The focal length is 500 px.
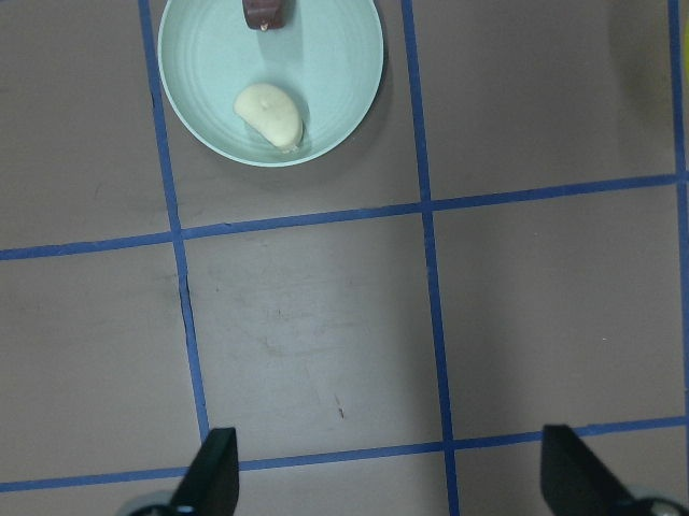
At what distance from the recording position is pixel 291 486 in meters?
0.505

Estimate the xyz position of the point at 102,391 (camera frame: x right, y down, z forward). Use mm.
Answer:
(-247, 135, 498)

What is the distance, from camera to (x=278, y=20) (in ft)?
1.387

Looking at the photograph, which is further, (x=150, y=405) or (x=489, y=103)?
(x=150, y=405)

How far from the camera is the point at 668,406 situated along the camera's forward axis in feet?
1.610

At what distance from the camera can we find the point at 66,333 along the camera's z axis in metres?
0.493

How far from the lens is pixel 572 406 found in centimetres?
49.2

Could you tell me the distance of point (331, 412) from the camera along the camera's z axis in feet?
1.629

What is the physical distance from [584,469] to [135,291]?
45.4 cm

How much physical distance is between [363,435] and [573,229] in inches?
11.33

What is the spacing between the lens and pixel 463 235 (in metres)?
0.478

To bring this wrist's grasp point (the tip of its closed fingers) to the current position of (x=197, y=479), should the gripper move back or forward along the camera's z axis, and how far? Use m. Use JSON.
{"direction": "back", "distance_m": 0.044}

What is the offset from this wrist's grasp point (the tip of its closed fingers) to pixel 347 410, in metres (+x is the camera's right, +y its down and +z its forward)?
(-0.014, 0.094, 0.336)

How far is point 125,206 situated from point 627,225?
0.481 metres

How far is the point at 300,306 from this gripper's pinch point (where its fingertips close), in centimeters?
33.2

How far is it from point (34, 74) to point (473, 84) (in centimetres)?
41.2

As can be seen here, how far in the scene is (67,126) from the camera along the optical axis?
18.60 inches

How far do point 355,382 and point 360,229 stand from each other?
0.497 ft

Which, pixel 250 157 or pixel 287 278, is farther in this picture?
pixel 287 278

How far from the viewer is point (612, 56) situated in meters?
0.459

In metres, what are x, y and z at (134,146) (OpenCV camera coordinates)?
(-0.205, -0.105, 0.474)

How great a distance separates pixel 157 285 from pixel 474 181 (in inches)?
12.68

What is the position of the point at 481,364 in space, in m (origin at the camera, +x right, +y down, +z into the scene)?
(0.130, 0.106, 0.490)

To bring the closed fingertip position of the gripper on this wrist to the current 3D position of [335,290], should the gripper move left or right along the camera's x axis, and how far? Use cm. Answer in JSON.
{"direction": "left", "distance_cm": 2.5}

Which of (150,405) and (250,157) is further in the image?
(150,405)
